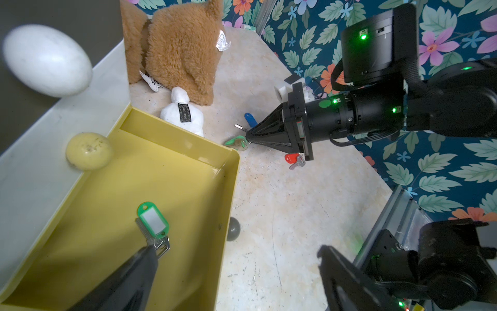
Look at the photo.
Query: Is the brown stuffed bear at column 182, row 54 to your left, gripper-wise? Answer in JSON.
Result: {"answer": true}
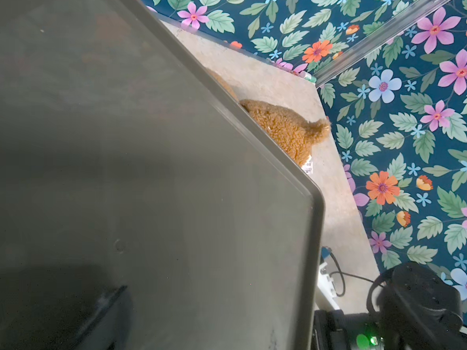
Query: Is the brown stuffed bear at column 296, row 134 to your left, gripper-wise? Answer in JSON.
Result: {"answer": false}
